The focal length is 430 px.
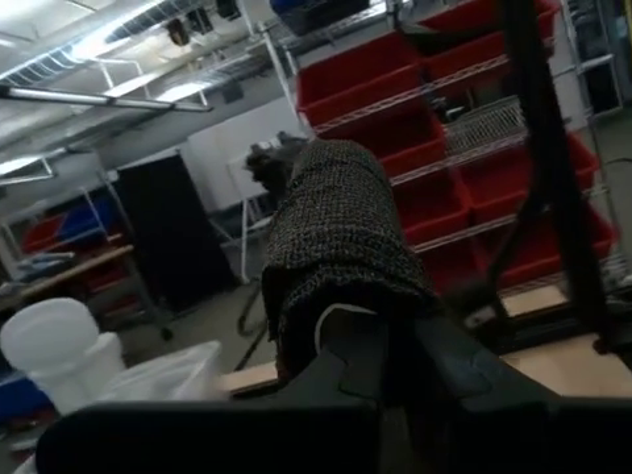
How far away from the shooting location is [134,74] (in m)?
4.959

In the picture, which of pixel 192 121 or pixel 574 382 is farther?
pixel 192 121

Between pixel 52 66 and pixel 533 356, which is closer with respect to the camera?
pixel 533 356

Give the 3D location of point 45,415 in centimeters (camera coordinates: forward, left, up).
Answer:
(284.2, 171.3, -113.6)

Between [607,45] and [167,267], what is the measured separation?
5.538 meters

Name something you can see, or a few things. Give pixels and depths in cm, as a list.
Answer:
- knitted fabric [340, 244]: 11.1 cm

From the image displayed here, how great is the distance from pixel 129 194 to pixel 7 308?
188.8cm

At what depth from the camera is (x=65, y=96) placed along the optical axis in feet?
14.328

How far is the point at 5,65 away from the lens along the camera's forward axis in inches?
163.04

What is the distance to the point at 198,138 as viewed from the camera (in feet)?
17.162

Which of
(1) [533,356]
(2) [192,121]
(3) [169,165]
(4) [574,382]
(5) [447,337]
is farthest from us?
(2) [192,121]

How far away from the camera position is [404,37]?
75.02 inches

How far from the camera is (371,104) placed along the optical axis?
186.5 cm

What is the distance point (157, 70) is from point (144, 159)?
104.2cm

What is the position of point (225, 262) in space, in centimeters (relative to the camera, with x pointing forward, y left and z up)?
(497.6, 101.5, -29.4)

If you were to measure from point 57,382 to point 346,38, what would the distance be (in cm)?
334.6

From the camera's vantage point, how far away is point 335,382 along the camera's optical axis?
6.2 centimetres

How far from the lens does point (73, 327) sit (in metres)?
2.408
